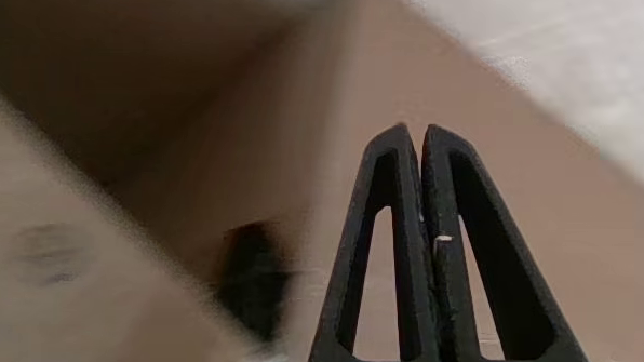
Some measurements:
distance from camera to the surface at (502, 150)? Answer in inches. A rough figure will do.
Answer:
9 in
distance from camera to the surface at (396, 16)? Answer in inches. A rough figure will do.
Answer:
9 in
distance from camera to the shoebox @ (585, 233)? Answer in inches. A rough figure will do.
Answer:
9 in
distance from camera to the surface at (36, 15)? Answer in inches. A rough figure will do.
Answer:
10 in
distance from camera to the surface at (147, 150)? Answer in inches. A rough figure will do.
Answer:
12 in
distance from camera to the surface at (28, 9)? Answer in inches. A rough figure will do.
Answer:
10 in
